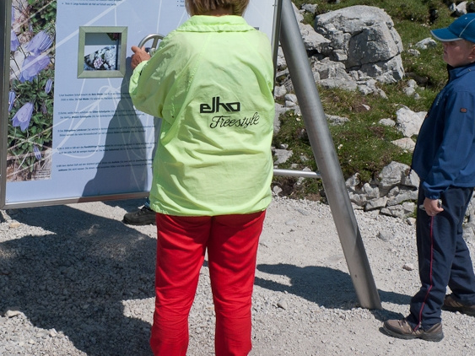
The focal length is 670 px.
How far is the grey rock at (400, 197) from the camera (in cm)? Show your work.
Endpoints: (388, 199), (418, 191)
Real size: about 28.3 cm
Size in the image = sqrt((418 - 388)^2 + (199 - 191)^2) = 31 px
Distance from the camera = focal length * real size / size in the image = 670 * 28.3 / 31 = 611.6 cm
